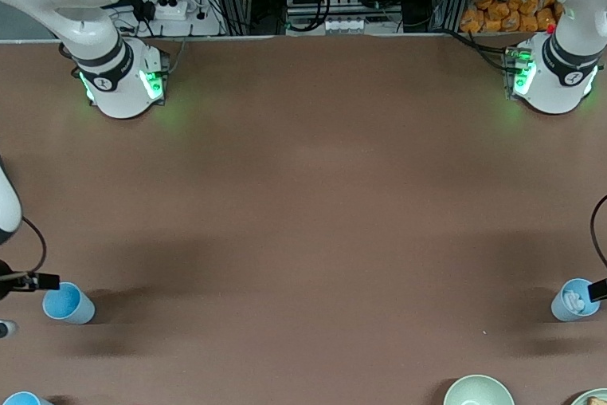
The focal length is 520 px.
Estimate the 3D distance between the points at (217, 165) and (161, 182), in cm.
13.4
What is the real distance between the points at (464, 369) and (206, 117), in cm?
84.1
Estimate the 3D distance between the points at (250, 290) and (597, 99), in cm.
94.0
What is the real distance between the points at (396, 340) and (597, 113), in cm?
73.9
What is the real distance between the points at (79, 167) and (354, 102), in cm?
67.2
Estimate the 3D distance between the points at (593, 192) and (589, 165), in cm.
6.9
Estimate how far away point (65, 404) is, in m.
1.05
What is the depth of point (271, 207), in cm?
118.3
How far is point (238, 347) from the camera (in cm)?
108.3
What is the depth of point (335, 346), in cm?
107.4
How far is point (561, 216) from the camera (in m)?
1.17
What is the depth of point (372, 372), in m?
1.06
